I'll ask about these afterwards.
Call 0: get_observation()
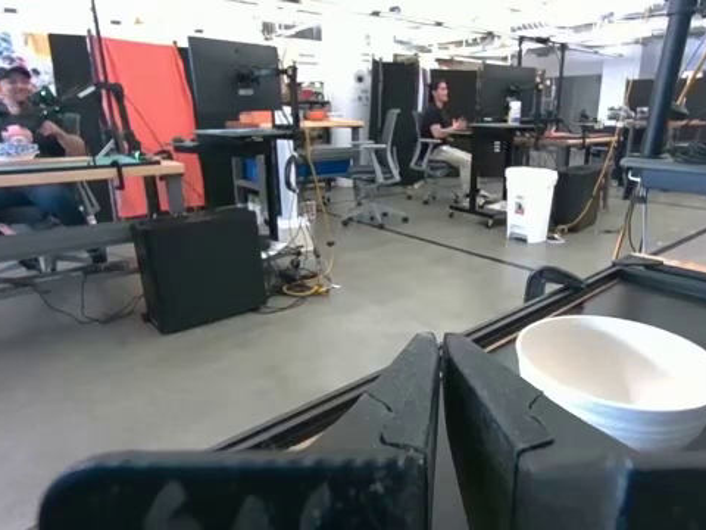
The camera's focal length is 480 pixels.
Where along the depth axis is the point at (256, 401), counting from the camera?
1.92 m
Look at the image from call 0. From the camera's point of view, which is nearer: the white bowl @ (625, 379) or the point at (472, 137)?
the white bowl @ (625, 379)
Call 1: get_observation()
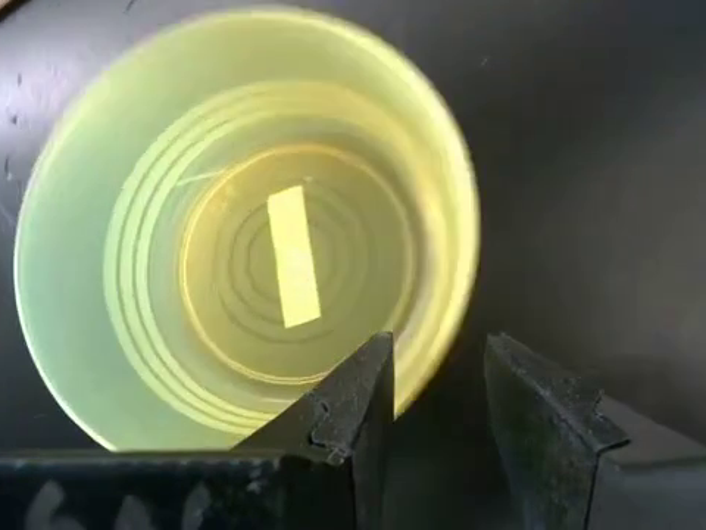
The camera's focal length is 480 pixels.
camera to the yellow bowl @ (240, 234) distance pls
0.16 m
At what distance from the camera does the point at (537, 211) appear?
0.15 m
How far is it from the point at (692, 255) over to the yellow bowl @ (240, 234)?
0.14 m
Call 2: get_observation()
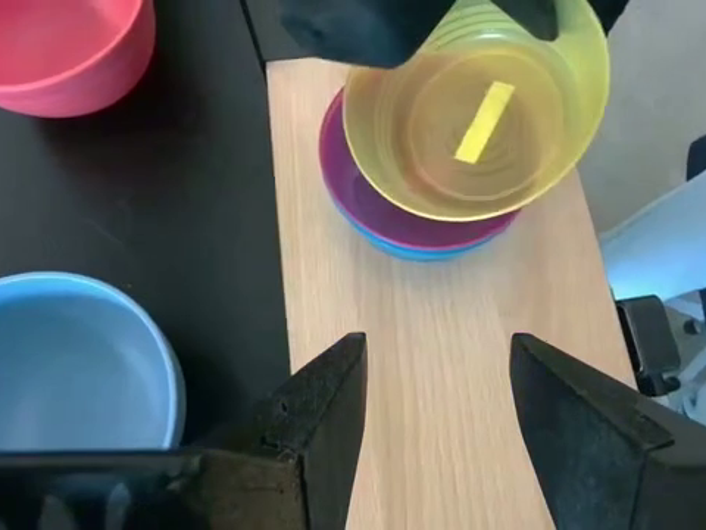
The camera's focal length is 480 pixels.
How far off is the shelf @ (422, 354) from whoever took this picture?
0.27 m
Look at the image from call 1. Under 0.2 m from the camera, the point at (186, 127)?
yes
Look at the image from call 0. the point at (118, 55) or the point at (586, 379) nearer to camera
the point at (586, 379)
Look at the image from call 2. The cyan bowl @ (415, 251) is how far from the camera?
0.27 m
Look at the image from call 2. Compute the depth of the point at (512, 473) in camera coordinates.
0.25 m
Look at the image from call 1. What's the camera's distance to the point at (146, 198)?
0.15 m
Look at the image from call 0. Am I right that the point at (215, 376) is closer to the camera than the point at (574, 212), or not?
yes
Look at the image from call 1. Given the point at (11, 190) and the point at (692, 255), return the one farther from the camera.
the point at (11, 190)
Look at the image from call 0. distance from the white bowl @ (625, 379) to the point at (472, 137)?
4.28 m
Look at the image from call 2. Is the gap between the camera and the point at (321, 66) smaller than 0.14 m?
no
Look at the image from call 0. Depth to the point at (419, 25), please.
5.70 m
